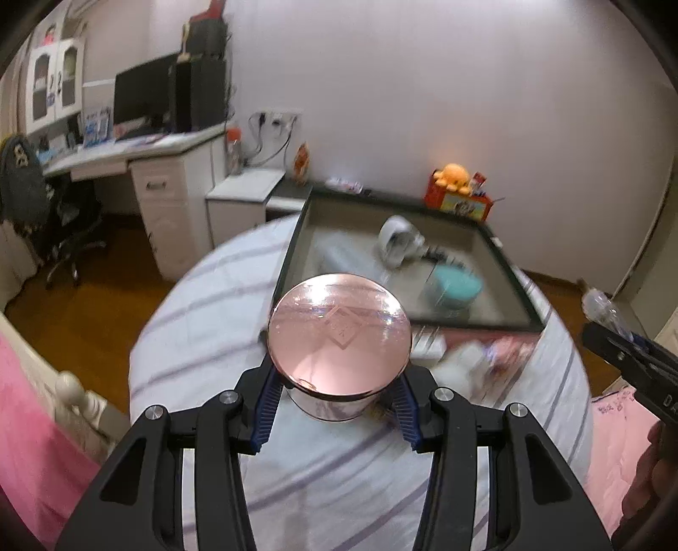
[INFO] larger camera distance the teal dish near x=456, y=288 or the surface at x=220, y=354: The teal dish near x=456, y=288
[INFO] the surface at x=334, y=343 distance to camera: 3.3 in
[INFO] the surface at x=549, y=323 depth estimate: 11.4 in
